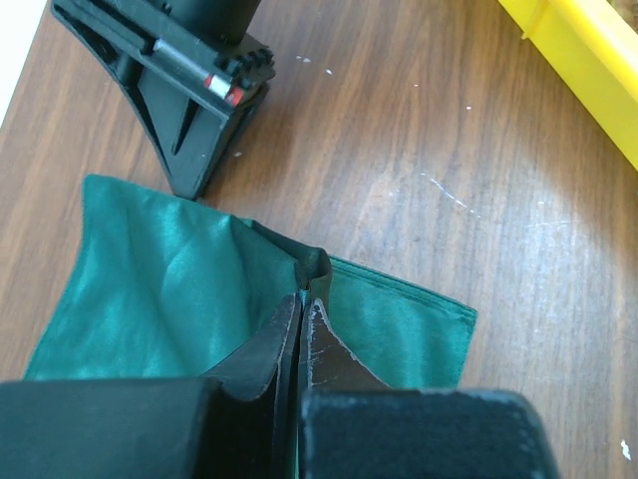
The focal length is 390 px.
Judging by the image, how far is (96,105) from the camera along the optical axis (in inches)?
12.00

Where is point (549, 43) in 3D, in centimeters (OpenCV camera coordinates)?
(13.2, -11.7, 22.6)

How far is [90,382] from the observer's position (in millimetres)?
34

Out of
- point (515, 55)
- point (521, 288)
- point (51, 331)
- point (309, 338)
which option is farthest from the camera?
point (51, 331)

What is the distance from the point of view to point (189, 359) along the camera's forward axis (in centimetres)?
24.7

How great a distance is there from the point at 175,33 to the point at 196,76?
2.1 centimetres

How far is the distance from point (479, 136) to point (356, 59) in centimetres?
10.0

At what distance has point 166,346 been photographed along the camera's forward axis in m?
0.25

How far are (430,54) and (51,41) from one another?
31.4 cm

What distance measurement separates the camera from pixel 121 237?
0.27 m

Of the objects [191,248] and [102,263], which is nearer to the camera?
[191,248]

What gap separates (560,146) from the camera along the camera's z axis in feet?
0.76

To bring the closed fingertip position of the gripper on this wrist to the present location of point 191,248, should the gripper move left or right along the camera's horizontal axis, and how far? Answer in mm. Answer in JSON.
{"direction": "left", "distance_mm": 79}

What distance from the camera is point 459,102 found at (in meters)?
0.25

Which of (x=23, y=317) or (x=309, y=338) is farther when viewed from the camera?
(x=23, y=317)

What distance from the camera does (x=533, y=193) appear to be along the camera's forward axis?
0.754 ft

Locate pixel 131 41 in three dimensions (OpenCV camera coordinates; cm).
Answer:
(-9.5, -9.8, 18.7)

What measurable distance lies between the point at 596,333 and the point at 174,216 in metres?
0.26

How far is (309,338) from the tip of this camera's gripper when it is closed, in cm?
4.7

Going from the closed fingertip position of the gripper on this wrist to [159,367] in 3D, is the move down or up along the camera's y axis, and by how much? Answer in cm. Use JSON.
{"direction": "down", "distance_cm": 5.7}

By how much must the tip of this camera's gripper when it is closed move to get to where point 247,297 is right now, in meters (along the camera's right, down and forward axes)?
(-0.041, 0.010, 0.096)

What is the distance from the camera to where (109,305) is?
0.27m

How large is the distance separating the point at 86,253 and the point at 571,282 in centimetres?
31.7

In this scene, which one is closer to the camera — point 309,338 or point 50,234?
point 309,338

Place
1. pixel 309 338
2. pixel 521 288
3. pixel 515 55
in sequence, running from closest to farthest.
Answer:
pixel 309 338 → pixel 521 288 → pixel 515 55

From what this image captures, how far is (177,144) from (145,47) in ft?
0.18

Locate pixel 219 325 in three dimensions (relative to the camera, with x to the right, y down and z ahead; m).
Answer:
(-0.067, 0.053, 0.248)
